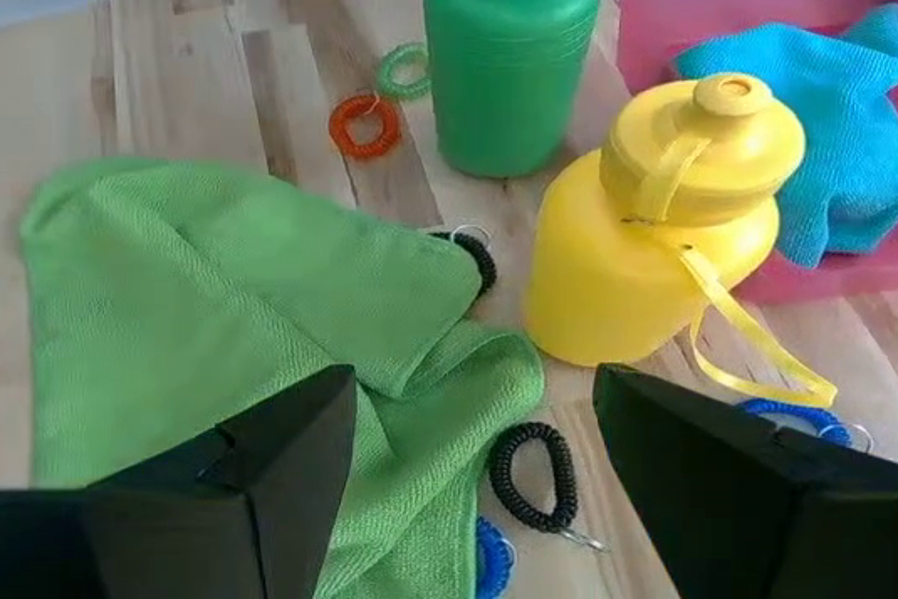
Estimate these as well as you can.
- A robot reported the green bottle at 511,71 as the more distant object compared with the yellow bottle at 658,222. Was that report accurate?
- yes
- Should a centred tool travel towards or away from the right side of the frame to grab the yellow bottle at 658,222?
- towards
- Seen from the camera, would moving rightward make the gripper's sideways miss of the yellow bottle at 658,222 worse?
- no
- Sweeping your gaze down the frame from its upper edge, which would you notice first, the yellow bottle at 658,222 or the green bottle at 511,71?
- the green bottle
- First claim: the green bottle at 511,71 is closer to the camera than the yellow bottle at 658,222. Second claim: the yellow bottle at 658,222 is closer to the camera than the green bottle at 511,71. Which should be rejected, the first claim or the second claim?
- the first claim
